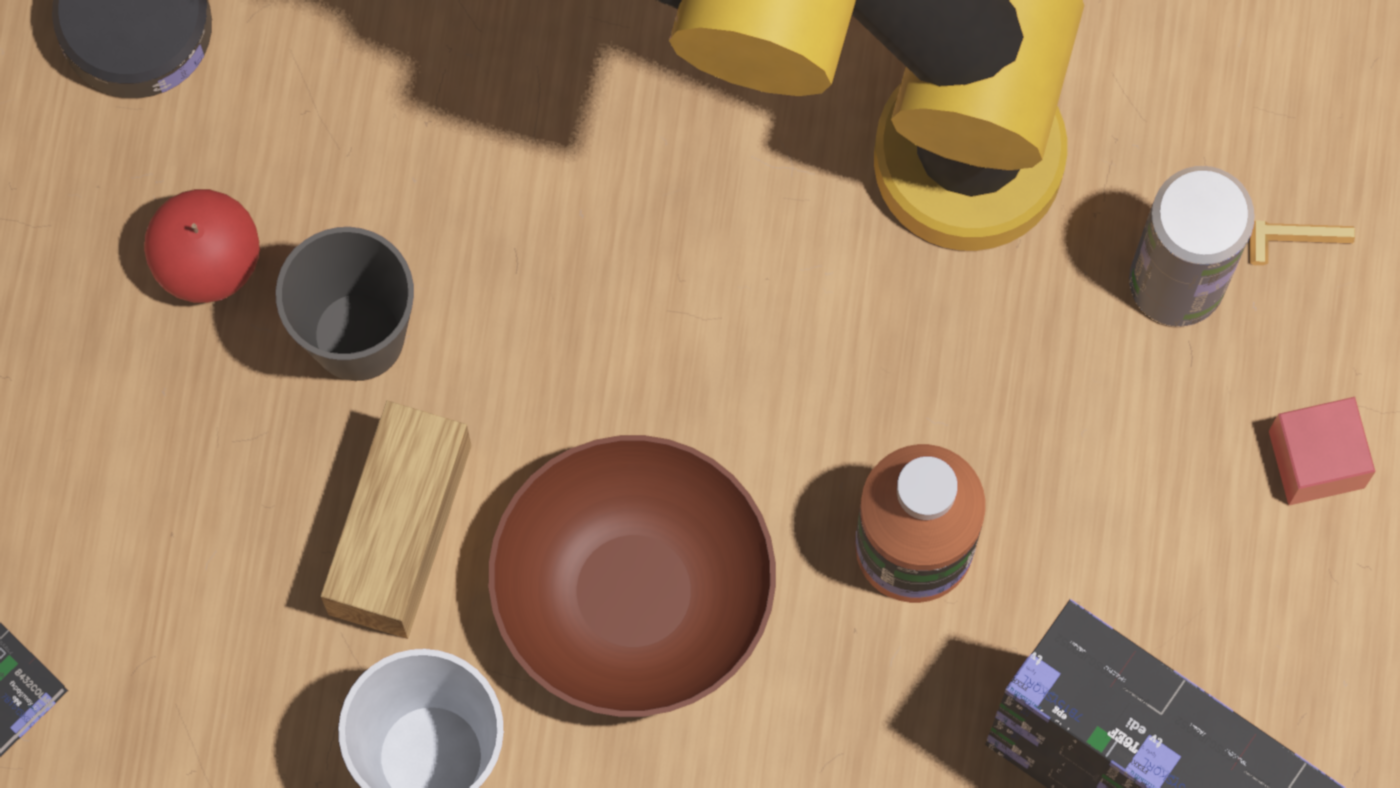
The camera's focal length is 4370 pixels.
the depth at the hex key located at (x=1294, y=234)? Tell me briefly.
Approximately 239 cm.
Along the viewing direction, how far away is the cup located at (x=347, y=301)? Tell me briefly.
Roughly 238 cm from the viewpoint.
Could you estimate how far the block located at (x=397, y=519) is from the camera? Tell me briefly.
230 cm from the camera.
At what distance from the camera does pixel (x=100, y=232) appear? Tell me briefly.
Around 240 cm.
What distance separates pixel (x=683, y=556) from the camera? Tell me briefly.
235 cm.
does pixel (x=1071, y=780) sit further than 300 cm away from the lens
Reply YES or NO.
NO.
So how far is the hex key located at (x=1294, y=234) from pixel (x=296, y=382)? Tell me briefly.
55 cm or so.
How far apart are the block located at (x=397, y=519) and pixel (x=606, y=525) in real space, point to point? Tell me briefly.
Somewhere around 12 cm.
